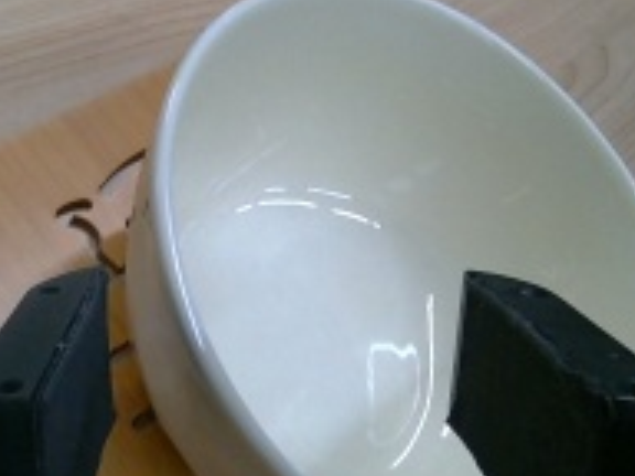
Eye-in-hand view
- For this image, determine the depth of the surface at (395, 233). [millimeters] Roughly is fine. Answer in JSON.
- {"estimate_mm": 195}
- Depth of the surface at (467, 242) from the viewer (millimeters)? Roughly is fine. Answer in JSON.
- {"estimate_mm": 195}
- So how far away from us is the surface at (550, 71) in this picture (millimeters)? Roughly is fine. Answer in JSON.
- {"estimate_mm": 320}
- I'd like the distance from the camera to the surface at (315, 47). [millimeters] Roughly is fine. Answer in JSON.
- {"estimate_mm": 164}
- Give me the range from the camera to the surface at (501, 259). [millimeters] Roughly is fine. Answer in JSON.
- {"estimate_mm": 194}
- Tell me how far into the scene the surface at (408, 239) sits, measured from the camera. [millimeters] Roughly is fine. Answer in JSON.
- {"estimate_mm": 195}
